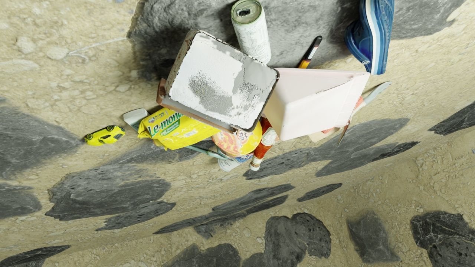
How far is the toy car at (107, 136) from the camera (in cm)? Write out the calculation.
Edge pixels: (87, 144), (123, 128)
True size across the line of sight: about 10.1 cm
Apparent size = sqrt((123 - 87)^2 + (144 - 128)^2) = 39 px
Focal length: about 340 px
Depth = focal length * true size / apparent size = 340 * 10.1 / 39 = 88.1 cm
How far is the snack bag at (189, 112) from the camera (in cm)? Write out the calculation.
Edge pixels: (160, 80), (234, 133)
True size across the line of sight: about 23.3 cm
Apparent size = sqrt((234 - 160)^2 + (133 - 80)^2) = 91 px
Depth = focal length * true size / apparent size = 340 * 23.3 / 91 = 87.1 cm
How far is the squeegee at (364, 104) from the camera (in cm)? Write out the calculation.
Edge pixels: (389, 81), (337, 142)
True size across the line of sight: about 25.8 cm
Apparent size = sqrt((389 - 337)^2 + (142 - 81)^2) = 80 px
Depth = focal length * true size / apparent size = 340 * 25.8 / 80 = 109.7 cm
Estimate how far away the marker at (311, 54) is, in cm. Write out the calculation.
Edge pixels: (321, 35), (301, 68)
True size across the line of sight: about 9.0 cm
Apparent size = sqrt((321 - 301)^2 + (68 - 35)^2) = 39 px
Depth = focal length * true size / apparent size = 340 * 9.0 / 39 = 78.5 cm
